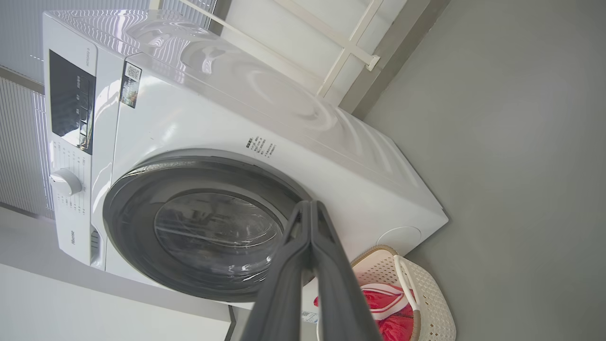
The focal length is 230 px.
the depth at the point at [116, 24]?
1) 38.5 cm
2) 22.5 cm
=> 1)
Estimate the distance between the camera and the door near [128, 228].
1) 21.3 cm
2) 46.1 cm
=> 2)
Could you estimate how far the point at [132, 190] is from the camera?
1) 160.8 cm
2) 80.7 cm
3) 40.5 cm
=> 3)
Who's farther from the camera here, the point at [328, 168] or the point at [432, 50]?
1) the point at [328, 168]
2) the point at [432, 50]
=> 2)
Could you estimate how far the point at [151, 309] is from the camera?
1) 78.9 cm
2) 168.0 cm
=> 2)
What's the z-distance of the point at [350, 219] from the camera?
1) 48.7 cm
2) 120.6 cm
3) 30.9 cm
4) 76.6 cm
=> 1)
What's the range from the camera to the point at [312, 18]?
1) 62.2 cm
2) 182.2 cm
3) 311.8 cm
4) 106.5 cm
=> 4)
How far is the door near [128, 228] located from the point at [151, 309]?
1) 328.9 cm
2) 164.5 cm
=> 2)
